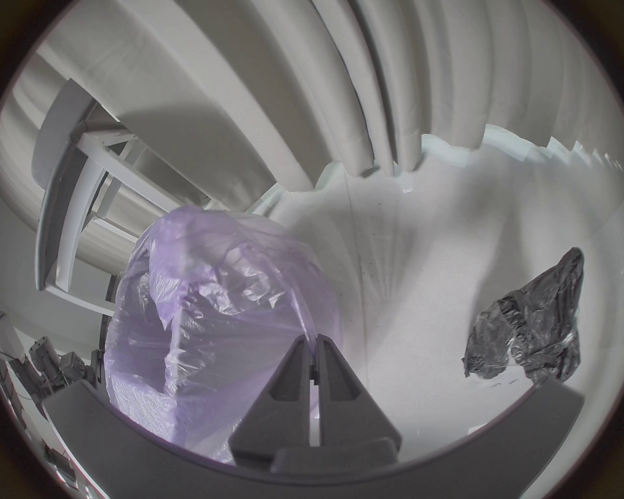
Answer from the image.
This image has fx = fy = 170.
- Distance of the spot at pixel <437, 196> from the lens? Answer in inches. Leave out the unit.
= 10.3
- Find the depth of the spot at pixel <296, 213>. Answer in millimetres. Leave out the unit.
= 395
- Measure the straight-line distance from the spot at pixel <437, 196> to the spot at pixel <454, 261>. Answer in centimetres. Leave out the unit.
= 13.0
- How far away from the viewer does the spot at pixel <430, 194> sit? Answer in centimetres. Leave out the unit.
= 27.0
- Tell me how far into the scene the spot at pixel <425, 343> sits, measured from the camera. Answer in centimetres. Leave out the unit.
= 19.0
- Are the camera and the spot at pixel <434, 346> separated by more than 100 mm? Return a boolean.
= True
